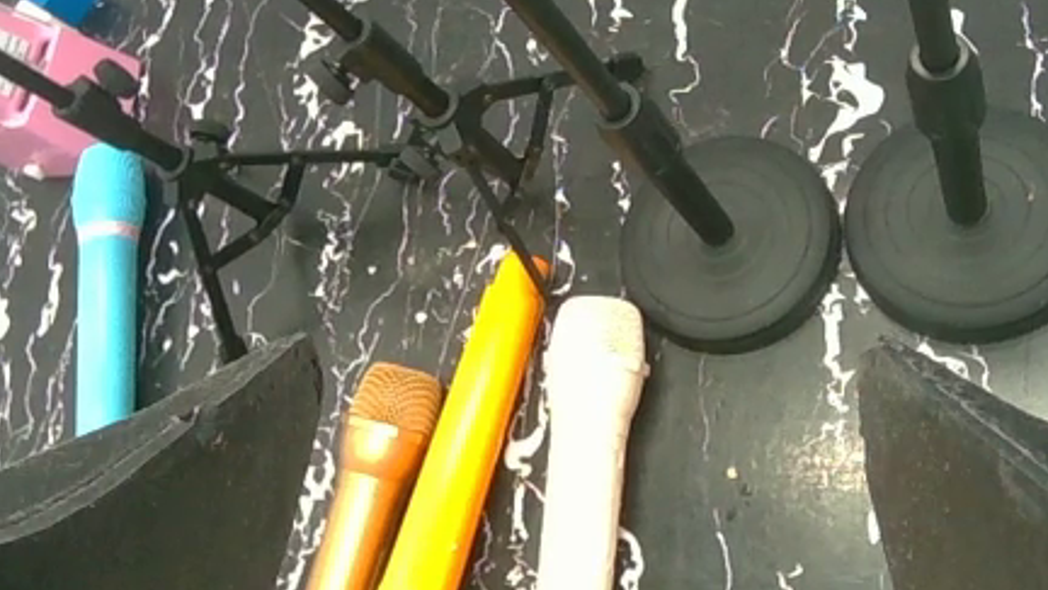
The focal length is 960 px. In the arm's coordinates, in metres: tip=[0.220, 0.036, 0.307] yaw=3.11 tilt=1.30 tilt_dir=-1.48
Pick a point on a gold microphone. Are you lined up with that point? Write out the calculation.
Gold microphone: at (394, 406)
Going straight down, the gripper lands at: (871, 542)
Error right in the picture ≈ -0.214 m
Error up in the picture ≈ 0.069 m
Picture right, in the arm's axes = (cos(yaw), sin(yaw)) = (cos(3.11), sin(3.11)) = (-1.000, 0.032)
Picture up, in the arm's axes = (-sin(yaw), cos(yaw)) = (-0.032, -1.000)
Move = error right * picture right + error up * picture up = -0.214 * (-1.000, 0.032) + 0.069 * (-0.032, -1.000) = (0.212, -0.076) m
Target = tip + move = (0.220, 0.036) + (0.212, -0.076) = (0.432, -0.040) m
Length of the move = sqrt(0.212^2 + (-0.076)^2) = 0.225 m
Lined up (within 0.02 m)? 0.225 >= 0.02, so no
